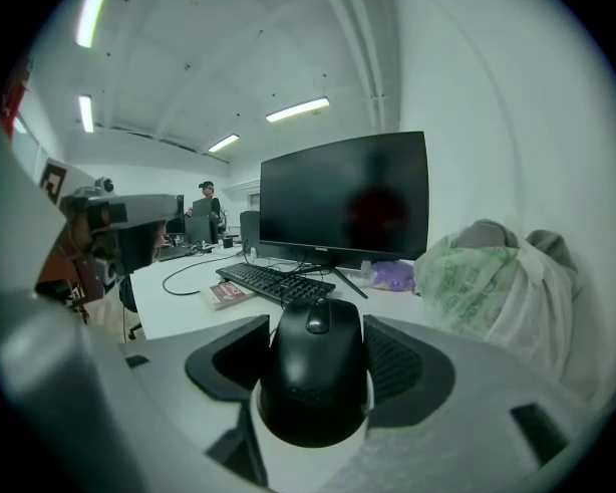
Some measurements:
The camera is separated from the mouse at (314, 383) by 6.1 cm.
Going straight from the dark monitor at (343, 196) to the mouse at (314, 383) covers 46.5 cm.
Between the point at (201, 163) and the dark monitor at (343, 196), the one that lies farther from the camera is the point at (201, 163).
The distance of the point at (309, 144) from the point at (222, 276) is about 396.1 cm.
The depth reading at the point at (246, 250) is 85.6 cm.
